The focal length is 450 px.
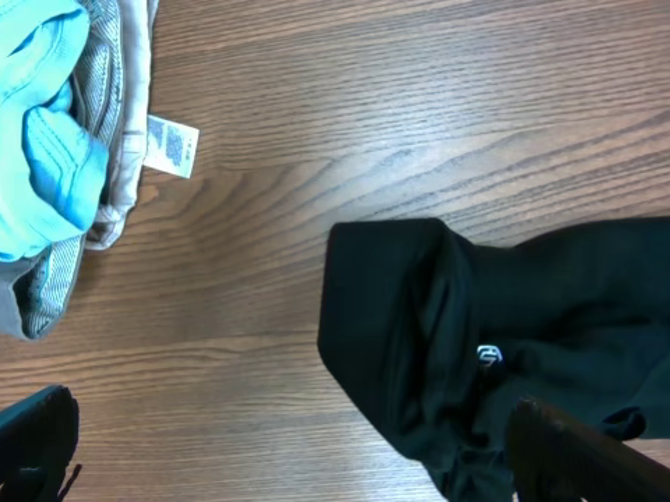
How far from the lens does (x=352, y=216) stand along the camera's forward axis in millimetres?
333

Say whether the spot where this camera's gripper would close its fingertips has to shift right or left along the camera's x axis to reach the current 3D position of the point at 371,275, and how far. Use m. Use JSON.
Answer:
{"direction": "right", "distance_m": 0.035}

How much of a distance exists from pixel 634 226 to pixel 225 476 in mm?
358

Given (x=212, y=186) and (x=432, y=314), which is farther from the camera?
(x=212, y=186)

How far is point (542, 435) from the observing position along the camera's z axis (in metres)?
0.09

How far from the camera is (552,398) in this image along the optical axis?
271mm

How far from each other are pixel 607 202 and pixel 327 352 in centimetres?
22.6

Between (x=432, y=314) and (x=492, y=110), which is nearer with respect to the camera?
(x=432, y=314)

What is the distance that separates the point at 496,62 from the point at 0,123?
303 mm

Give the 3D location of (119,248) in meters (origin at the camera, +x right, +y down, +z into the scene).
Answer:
(-0.165, -0.002, 0.332)

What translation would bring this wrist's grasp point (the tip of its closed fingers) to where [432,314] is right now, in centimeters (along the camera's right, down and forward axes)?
(6.9, 0.6, 19.5)

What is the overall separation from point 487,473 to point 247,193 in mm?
261

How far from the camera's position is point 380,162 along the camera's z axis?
0.33 meters

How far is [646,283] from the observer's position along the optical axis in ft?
1.08

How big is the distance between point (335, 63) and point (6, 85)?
0.663 ft

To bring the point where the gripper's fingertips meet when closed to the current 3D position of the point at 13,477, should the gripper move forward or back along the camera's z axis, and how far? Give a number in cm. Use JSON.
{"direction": "back", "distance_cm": 2.3}

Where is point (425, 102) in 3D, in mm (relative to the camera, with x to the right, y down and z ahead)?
(62, -104, 324)

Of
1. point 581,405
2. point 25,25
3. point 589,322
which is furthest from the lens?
point 589,322

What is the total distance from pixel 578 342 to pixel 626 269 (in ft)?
0.26

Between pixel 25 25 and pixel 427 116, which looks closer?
pixel 25 25

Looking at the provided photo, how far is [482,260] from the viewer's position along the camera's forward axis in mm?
326

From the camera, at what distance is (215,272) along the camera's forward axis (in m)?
0.34

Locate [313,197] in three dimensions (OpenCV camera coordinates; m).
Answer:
(-0.017, -0.039, 0.331)

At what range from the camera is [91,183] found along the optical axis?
243mm

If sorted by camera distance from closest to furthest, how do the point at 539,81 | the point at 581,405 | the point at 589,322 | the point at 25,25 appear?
1. the point at 25,25
2. the point at 581,405
3. the point at 589,322
4. the point at 539,81

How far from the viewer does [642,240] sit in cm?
33.3

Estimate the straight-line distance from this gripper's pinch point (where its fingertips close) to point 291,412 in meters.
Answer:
0.27
